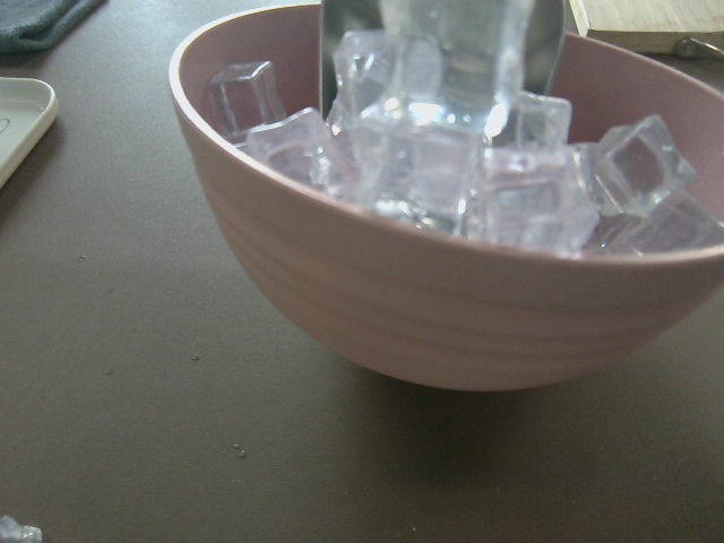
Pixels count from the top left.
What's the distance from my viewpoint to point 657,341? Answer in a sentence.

The range from the camera to point 657,341 is 9.2 in.

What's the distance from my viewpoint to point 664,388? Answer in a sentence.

The range from the camera to point 664,388 is 8.7 in.

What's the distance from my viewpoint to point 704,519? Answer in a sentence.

The range from the camera to point 704,519 is 7.5 in.

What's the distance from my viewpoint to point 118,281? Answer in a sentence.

The range from the camera to point 118,281 is 10.6 in.

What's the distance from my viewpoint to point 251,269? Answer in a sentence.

The range from the camera to point 251,269 is 6.2 in.

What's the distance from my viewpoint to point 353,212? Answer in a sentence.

The range from the camera to point 353,212 is 4.4 in.

